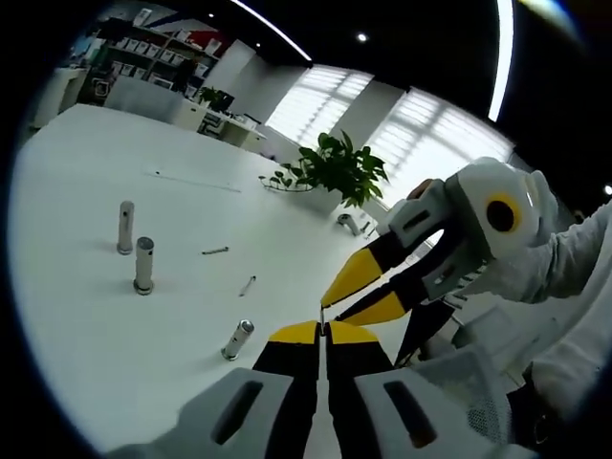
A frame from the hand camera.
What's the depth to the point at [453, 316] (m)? 1.23 m
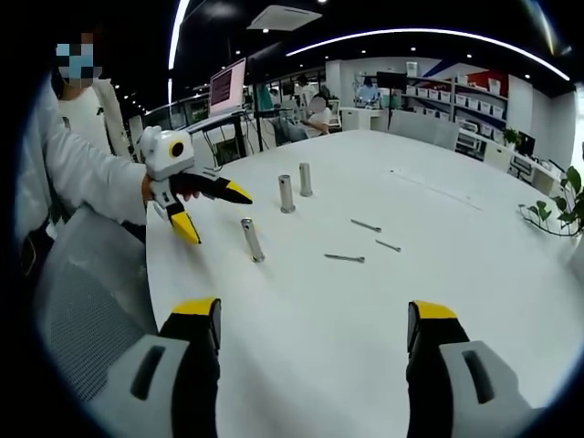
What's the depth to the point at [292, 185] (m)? 0.43 m
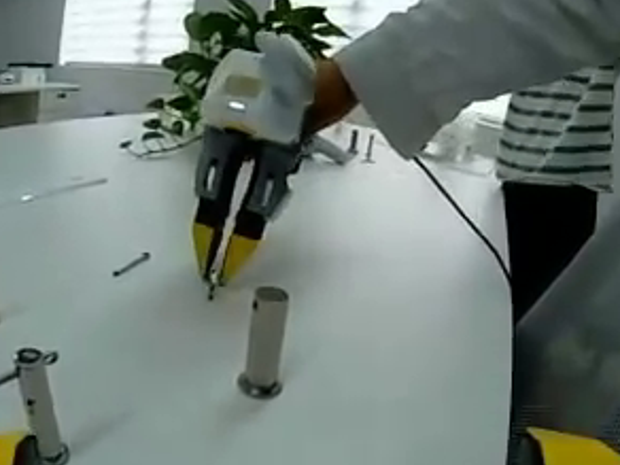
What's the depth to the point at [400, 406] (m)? 0.26 m
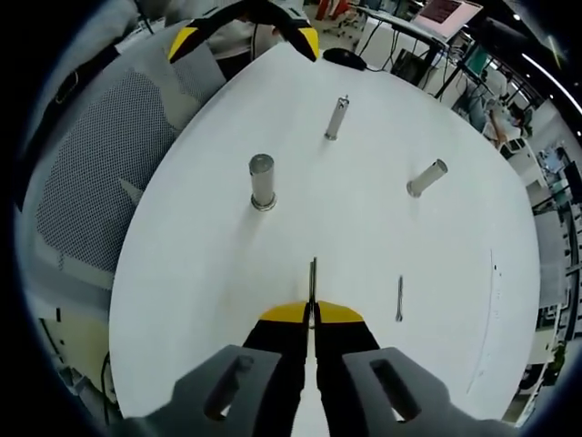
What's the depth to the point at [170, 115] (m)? 0.21 m
